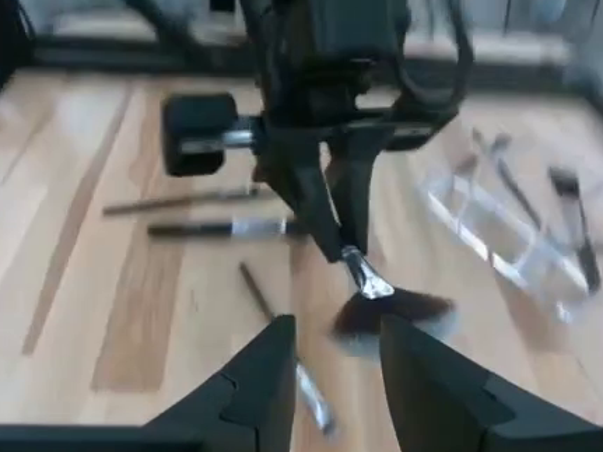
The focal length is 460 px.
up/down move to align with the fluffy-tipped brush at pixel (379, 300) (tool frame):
3.9cm down
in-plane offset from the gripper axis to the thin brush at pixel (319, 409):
0.5cm right and 14.6cm down
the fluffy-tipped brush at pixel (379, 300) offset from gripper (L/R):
2.9cm right
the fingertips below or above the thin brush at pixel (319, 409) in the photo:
above
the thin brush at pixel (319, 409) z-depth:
29.8cm
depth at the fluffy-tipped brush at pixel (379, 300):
21.1cm
